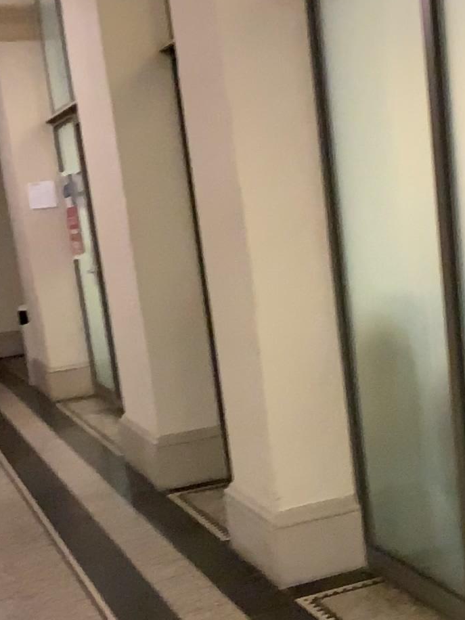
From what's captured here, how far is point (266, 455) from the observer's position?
13.1 ft

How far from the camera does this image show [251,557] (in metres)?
4.07

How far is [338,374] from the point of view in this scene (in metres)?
4.06

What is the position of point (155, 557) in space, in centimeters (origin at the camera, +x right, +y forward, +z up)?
(-32, 447, -103)

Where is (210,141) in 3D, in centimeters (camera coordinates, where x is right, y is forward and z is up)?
(-8, 404, 61)

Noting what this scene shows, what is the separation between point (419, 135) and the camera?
3226mm

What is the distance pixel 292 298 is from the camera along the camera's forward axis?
3.94m

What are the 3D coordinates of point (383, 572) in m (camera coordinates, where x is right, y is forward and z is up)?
(0.57, 3.98, -0.99)

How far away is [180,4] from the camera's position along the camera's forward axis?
411cm

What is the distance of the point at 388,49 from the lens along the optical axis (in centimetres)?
344

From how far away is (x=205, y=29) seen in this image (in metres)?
3.93

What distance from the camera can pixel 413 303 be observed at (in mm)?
3492
